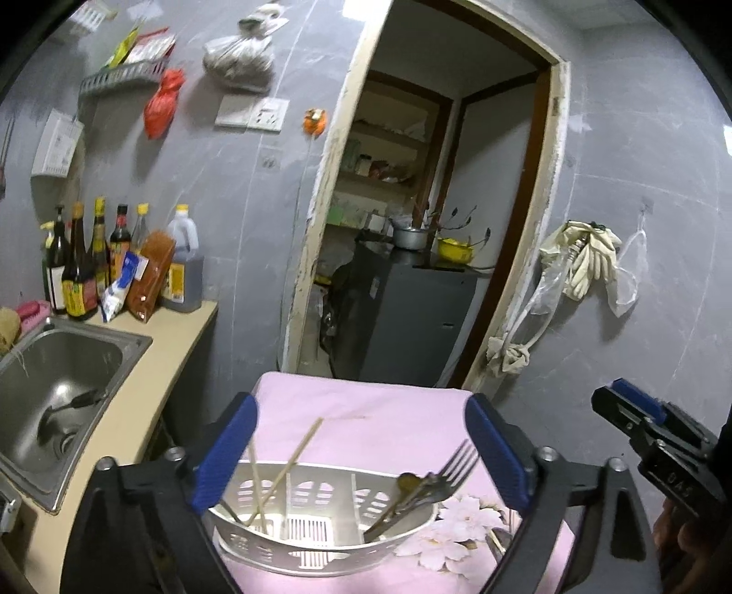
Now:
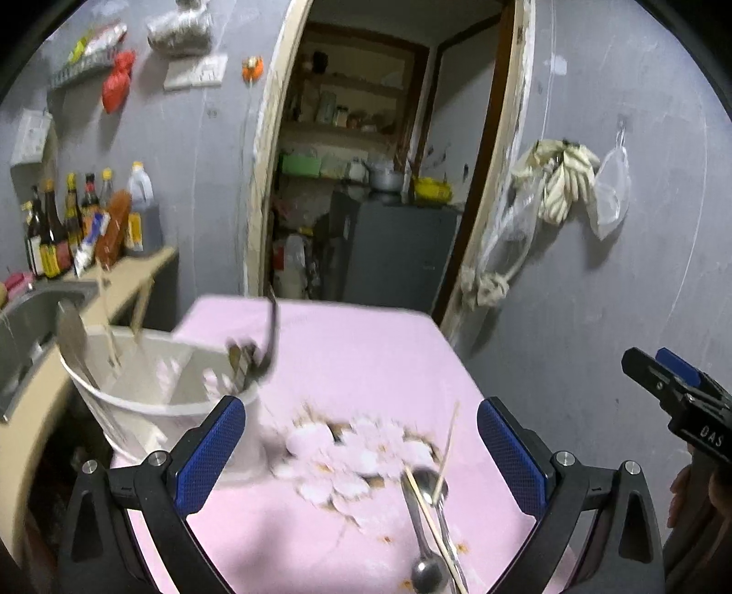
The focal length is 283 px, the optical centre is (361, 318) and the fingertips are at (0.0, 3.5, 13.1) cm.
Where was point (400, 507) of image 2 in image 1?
[491, 560]
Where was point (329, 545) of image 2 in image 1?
out of view
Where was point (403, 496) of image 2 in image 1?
[490, 552]
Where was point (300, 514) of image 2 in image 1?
[425, 580]
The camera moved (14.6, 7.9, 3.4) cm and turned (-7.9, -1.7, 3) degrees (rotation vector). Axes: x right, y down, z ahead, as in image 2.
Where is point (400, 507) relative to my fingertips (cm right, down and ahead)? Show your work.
Match in image 1: (491, 560)
Lens distortion: too large to triangulate
Depth ≈ 22.6 cm
Right of the camera ≈ 3.8 cm
Down from the camera ≈ 18.2 cm
From the fingertips = (right, down, depth) − fingertips = (3.8, 18.2, 22.6) − (0.0, 3.5, 13.1) = (3.8, 14.7, 9.5) cm
Between the fingers? no
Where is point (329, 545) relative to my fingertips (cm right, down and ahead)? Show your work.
Match in image 1: out of view, so can't triangulate
Depth ≈ 18.3 cm
Right of the camera ≈ -2.7 cm
Down from the camera ≈ 19.5 cm
From the fingertips = (right, down, depth) − fingertips = (-2.7, 19.5, 18.3) − (0.0, 3.5, 13.1) = (-2.7, 16.0, 5.2) cm
Between the fingers? no
